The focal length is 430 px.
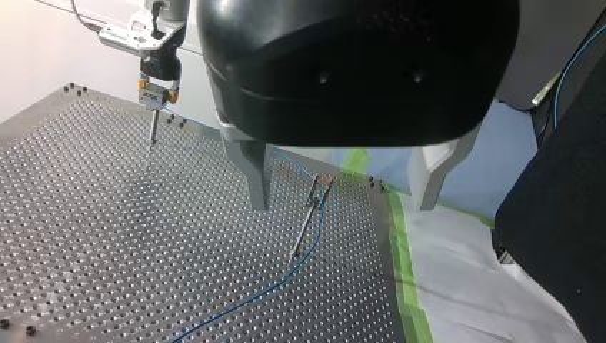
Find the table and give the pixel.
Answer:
(107,236)

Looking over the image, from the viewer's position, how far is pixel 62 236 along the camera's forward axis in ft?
2.105

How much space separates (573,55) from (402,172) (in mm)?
642

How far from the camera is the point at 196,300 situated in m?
0.623

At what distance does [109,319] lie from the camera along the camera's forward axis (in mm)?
552

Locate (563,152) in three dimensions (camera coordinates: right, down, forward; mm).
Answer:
(568, -73, 968)

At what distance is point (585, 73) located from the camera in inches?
51.58

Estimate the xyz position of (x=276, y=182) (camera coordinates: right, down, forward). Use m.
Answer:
(-0.070, -0.006, 0.973)

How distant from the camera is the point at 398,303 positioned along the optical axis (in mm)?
760

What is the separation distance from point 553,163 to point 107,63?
137.4 centimetres

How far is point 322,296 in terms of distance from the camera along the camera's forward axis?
714 millimetres

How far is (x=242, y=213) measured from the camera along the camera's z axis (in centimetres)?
83.2

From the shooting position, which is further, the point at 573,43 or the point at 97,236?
the point at 573,43

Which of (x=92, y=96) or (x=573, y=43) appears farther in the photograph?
(x=573, y=43)

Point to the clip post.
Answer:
(306, 225)

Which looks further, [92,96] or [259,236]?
[92,96]

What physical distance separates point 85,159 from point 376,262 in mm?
585

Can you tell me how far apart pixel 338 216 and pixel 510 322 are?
1.286 ft

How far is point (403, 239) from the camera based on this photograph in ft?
3.106
